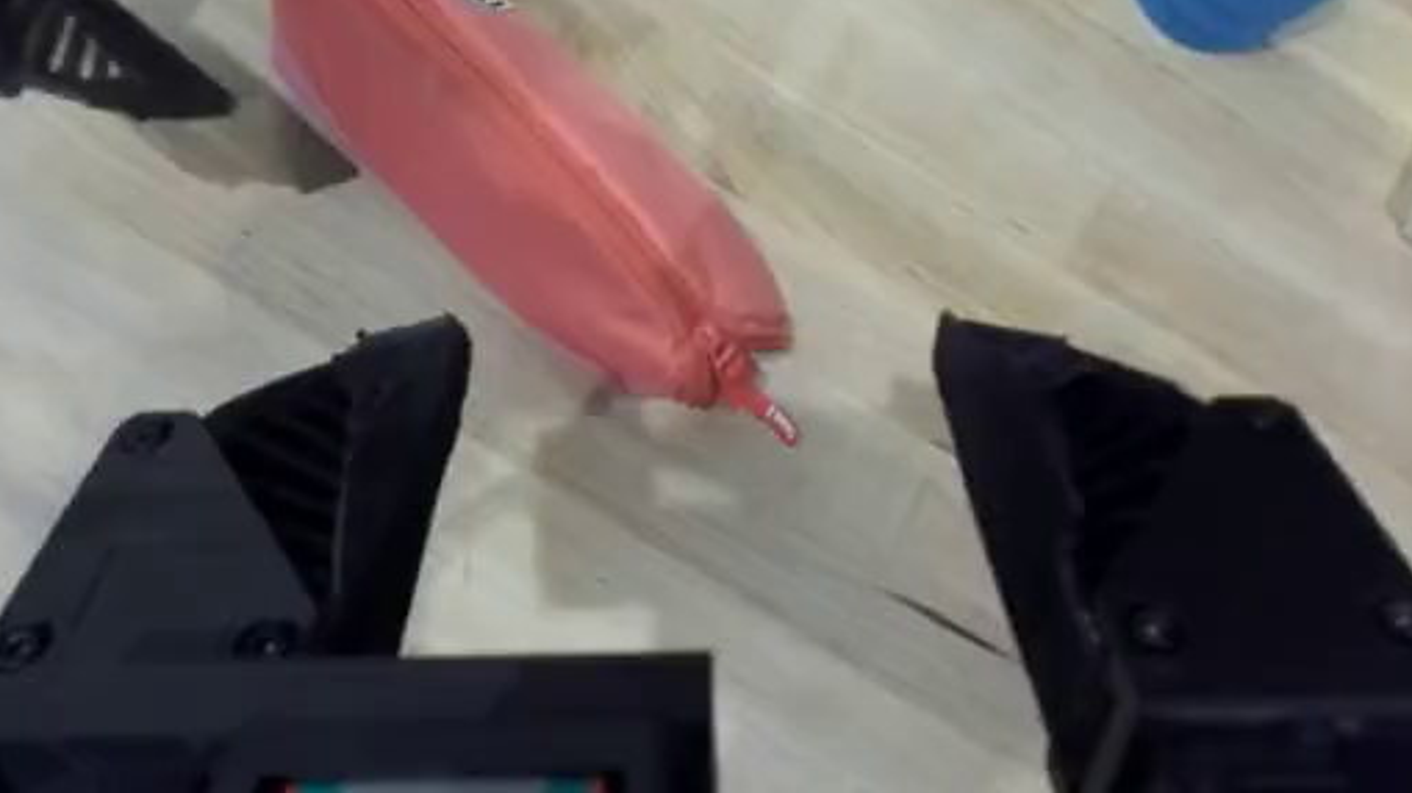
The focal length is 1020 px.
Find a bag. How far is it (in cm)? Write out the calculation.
Location: (467, 109)
Opposite edges: (453, 248), (607, 89)
Span in the image = √((607 - 453)² + (248 - 89)²) = 221 px
Real span ≈ 7.6 cm
Depth = focal length · real span / span in the image = 1020 · 7.6 / 221 = 35.1 cm
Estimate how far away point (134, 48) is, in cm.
29.2
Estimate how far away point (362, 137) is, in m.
0.361
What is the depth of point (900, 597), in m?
0.401
